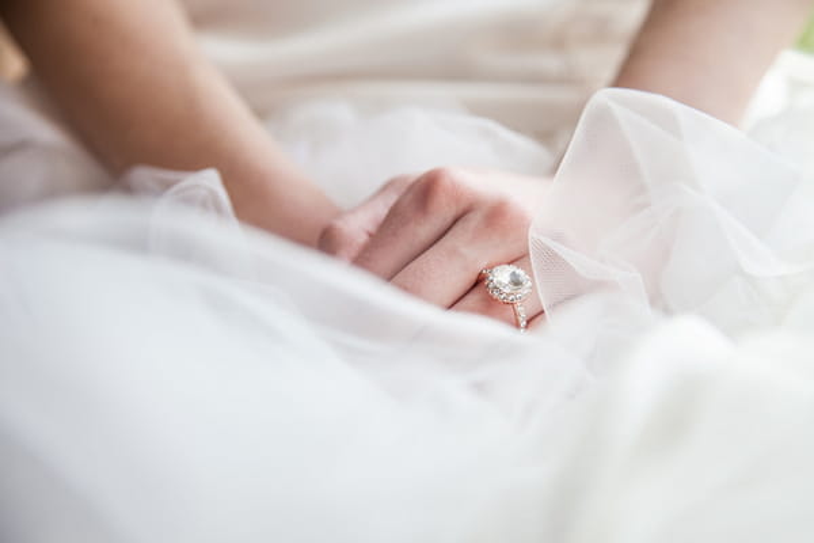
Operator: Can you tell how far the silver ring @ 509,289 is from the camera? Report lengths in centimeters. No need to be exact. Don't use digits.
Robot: Thirty-three centimetres
